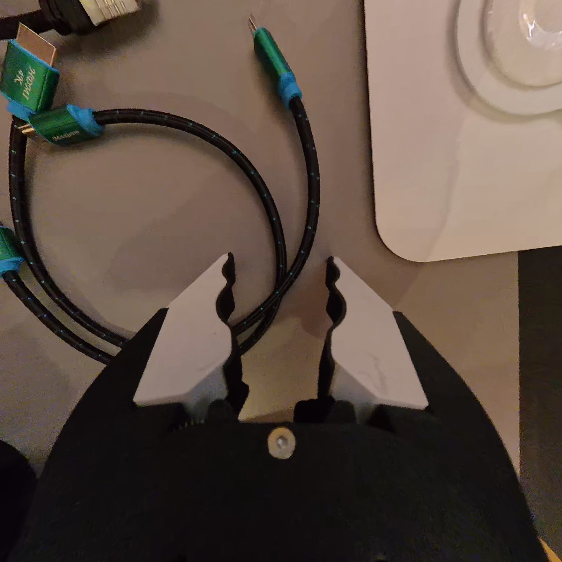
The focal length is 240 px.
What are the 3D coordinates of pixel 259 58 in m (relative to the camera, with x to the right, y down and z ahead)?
(-0.012, -0.121, 0.128)

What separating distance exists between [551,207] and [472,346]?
9.4cm

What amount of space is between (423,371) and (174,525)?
2.68 inches

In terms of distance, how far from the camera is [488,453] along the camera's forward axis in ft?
0.170

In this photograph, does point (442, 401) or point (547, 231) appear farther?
point (547, 231)

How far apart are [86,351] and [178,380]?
0.474ft

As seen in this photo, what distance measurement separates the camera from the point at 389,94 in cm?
12.8

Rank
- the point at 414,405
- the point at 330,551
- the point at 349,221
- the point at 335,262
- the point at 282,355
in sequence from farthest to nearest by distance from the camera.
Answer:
the point at 282,355, the point at 349,221, the point at 335,262, the point at 414,405, the point at 330,551

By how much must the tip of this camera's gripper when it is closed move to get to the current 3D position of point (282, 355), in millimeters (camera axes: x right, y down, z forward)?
(0, 69, 19)

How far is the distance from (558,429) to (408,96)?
0.248 m

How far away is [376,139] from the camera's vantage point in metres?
0.133

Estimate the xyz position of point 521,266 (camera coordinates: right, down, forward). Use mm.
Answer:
(150, -9, 147)

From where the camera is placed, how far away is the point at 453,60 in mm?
123

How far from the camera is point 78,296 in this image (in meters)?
0.171

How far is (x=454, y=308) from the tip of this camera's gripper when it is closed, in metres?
0.119

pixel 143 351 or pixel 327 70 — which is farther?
pixel 327 70

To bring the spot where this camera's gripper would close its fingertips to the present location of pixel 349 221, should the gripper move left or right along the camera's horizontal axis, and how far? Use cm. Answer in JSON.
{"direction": "right", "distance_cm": 4.3}

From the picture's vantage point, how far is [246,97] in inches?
5.38

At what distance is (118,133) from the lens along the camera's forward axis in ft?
0.476

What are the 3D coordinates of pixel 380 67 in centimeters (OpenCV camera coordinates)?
(5.3, -11.3, 12.5)

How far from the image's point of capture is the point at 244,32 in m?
0.130

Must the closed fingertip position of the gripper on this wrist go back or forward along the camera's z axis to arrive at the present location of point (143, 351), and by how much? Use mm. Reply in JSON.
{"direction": "back", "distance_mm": 78}

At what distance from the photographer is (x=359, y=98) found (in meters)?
0.133

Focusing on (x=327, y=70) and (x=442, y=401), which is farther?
(x=327, y=70)

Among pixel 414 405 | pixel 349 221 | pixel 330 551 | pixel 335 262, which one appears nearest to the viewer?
pixel 330 551

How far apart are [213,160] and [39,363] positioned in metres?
0.208

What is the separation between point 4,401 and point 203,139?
26.6 centimetres
